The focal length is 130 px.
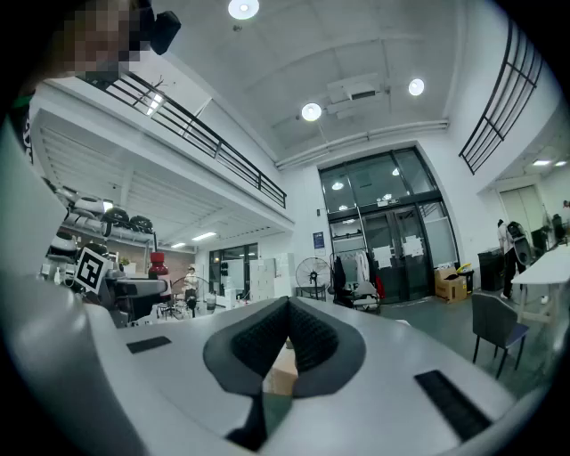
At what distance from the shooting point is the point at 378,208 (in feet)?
11.717

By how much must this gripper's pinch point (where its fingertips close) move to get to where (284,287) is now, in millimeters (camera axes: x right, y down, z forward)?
(-103, 1544, 3437)

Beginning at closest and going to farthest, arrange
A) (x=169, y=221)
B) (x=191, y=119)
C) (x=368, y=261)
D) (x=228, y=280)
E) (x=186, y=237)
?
(x=191, y=119)
(x=368, y=261)
(x=169, y=221)
(x=186, y=237)
(x=228, y=280)

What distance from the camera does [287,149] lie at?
5.301m

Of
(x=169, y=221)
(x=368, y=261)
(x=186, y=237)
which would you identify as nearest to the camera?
(x=368, y=261)

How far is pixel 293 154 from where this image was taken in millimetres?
5131

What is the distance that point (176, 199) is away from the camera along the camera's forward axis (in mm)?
2510

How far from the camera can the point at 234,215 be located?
3.562 metres

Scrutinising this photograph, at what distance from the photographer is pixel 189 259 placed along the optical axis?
618.6cm

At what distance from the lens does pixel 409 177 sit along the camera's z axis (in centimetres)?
337.8

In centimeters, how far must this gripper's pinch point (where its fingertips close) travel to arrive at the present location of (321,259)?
347.1

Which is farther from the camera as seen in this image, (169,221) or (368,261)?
(169,221)

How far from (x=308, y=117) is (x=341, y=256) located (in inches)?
162.82

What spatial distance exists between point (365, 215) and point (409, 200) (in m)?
1.466

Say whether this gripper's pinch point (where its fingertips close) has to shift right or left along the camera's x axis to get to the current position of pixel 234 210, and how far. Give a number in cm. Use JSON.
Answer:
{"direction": "left", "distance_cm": 112.5}

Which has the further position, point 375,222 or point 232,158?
point 375,222

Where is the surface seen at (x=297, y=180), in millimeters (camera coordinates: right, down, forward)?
(315, -1831, 4787)

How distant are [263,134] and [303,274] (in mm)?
4793

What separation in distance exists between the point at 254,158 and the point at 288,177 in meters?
1.643

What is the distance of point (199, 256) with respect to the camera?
6.508 m

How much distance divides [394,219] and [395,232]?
0.379 metres

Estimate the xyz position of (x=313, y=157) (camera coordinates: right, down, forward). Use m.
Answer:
(0.893, -2.551, 4.334)

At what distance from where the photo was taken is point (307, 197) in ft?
14.578

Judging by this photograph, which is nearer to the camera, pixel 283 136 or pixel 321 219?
pixel 321 219

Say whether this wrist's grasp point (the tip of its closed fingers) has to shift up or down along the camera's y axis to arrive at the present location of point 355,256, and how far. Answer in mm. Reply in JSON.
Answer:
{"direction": "down", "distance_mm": 650}

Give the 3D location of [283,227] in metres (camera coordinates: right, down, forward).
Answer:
(-0.143, -0.062, 3.917)

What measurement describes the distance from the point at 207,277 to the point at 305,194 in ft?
20.342
